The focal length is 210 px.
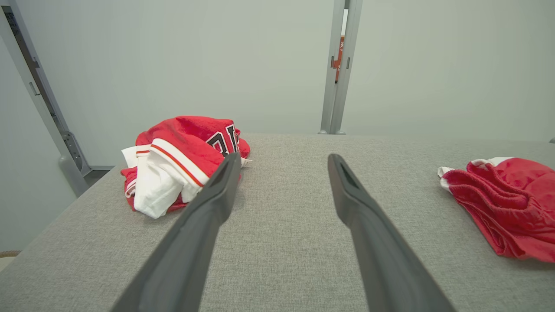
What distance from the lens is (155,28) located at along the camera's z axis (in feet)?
2.07

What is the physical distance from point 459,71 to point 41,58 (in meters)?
1.40

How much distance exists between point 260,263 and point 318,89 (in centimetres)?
62.8

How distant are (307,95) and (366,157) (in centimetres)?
41.5

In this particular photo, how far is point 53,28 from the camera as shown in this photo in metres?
0.61

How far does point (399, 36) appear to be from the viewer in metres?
0.65

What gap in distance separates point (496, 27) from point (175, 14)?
39.06 inches

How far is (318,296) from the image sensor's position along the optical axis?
0.610 ft

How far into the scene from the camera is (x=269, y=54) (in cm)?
67.1

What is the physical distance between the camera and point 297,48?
66.5 cm

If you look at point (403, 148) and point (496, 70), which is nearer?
point (403, 148)

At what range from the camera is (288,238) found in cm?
23.4

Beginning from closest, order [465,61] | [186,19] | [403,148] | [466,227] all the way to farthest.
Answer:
[466,227]
[403,148]
[186,19]
[465,61]

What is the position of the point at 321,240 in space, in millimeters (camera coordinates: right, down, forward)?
(49, 100, 231)

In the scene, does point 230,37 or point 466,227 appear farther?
point 230,37

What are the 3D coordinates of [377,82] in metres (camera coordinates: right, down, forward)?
(0.339, -0.227, 0.714)

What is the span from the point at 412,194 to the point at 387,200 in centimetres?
4.3

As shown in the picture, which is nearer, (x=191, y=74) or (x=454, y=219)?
(x=454, y=219)

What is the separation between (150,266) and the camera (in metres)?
0.06

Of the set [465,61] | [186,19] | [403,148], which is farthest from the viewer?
[465,61]

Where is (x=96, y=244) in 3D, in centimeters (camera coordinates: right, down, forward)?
(-20.3, 10.8, 23.0)

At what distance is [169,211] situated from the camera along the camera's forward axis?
0.26 meters

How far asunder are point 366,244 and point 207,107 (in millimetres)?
758
